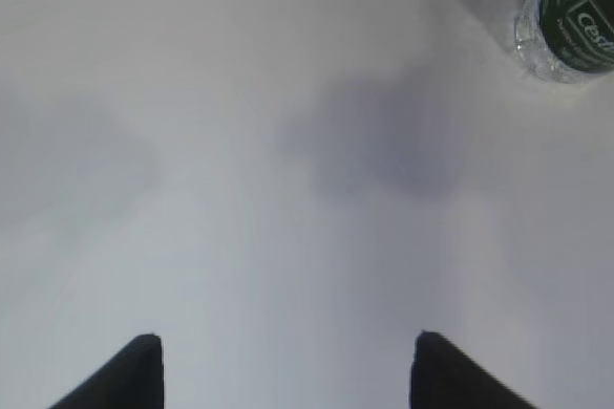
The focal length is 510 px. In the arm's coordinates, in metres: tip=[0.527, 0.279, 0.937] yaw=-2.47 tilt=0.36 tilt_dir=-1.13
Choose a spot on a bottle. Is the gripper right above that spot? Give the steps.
Bottle: at (564, 36)
Spot straight below the gripper: (258, 286)
Gap right in the image ≈ 0.142 m
Gap up in the image ≈ 0.126 m
Image right, in the arm's axes = (cos(yaw), sin(yaw)) = (cos(-2.47), sin(-2.47)) = (-0.783, -0.622)
Image up, in the arm's axes = (-sin(yaw), cos(yaw)) = (0.622, -0.783)
Move = gap right × image right + gap up × image up = 0.142 × (-0.783, -0.622) + 0.126 × (0.622, -0.783) = (-0.033, -0.187) m
Goal = tip + move = (0.527, 0.279) + (-0.033, -0.187) = (0.494, 0.092) m
Distance to move = √((-0.033)² + (-0.187)²) = 0.190 m
Lined up (within 0.02 m)? 0.190 ≥ 0.02, so no
